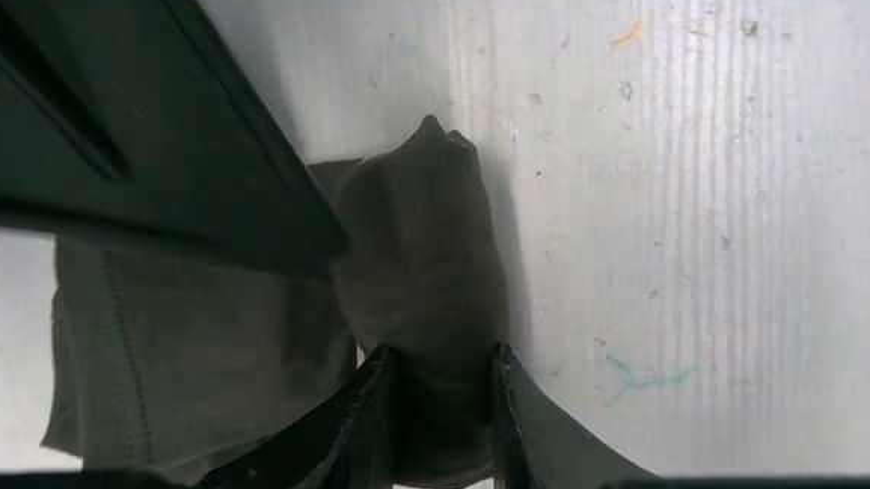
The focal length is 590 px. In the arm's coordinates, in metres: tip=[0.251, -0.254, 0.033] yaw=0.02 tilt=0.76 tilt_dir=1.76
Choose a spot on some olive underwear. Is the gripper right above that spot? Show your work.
Olive underwear: pixel (421, 251)
Spot straight below the gripper: (450, 352)
Error right in the image ≈ -0.004 m
Error up in the image ≈ 0.026 m
Image right, in the arm's axes = (cos(yaw), sin(yaw)) = (cos(0.02), sin(0.02)) = (1.000, 0.020)
Image up, in the arm's axes = (-sin(yaw), cos(yaw)) = (-0.020, 1.000)
Move = error right × image right + error up × image up = -0.004 × (1.000, 0.020) + 0.026 × (-0.020, 1.000) = (-0.005, 0.026) m
Target = tip + move = (0.251, -0.254) + (-0.005, 0.026) = (0.246, -0.228) m
Length of the move = √((-0.005)² + 0.026²) = 0.026 m
Lined up (within 0.02 m)? 0.026 ≥ 0.02, so no
